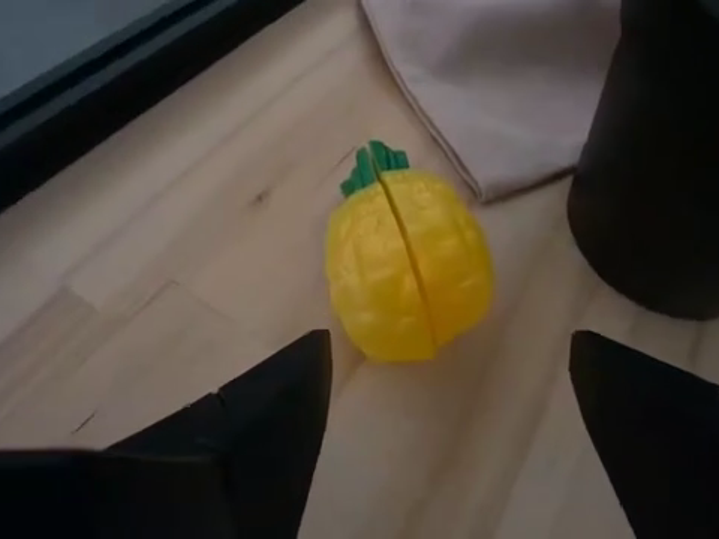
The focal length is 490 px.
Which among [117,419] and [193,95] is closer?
[117,419]

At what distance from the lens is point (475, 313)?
13.0 cm

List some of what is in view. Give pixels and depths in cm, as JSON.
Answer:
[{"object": "yellow plastic pineapple", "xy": [409, 268], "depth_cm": 12.1}]

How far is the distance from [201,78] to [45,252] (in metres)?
0.093

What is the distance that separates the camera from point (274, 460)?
75 mm

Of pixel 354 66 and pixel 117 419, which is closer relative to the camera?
pixel 117 419

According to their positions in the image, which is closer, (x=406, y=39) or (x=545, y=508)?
(x=545, y=508)

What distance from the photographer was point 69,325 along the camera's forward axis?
0.153m

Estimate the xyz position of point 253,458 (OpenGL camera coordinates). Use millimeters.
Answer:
(-14, -26, -68)

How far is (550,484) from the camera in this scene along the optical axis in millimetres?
133

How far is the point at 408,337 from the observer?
5.01 inches

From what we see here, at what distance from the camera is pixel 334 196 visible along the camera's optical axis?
0.182 metres

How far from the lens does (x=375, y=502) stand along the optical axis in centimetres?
13.0

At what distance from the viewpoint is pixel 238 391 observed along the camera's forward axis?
0.252ft

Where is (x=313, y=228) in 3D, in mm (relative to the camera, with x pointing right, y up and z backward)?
(-16, 14, -175)

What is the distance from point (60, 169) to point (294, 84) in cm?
9.4

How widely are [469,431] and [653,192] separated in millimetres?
88

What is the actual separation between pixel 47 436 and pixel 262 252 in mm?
78
